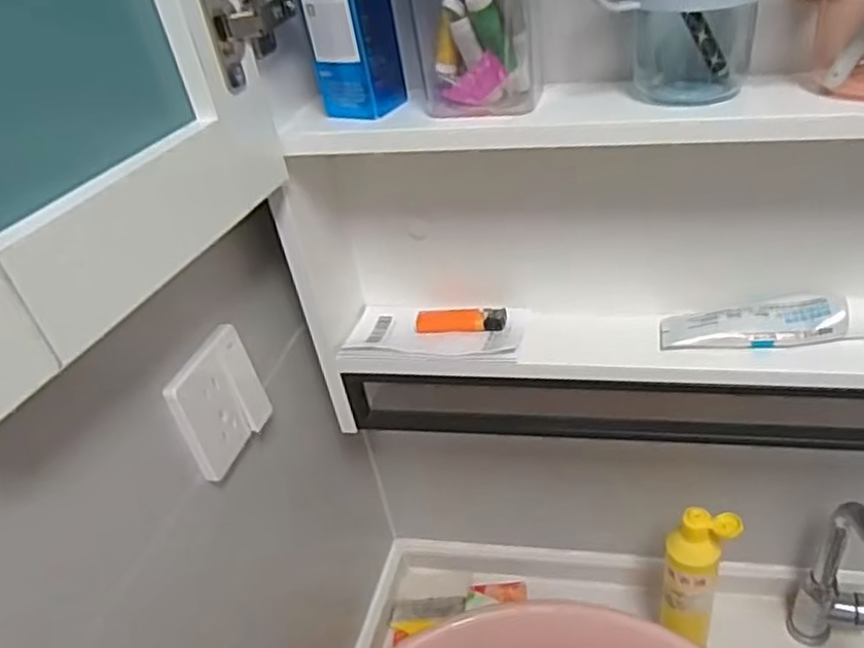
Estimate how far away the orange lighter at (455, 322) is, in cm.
62.2
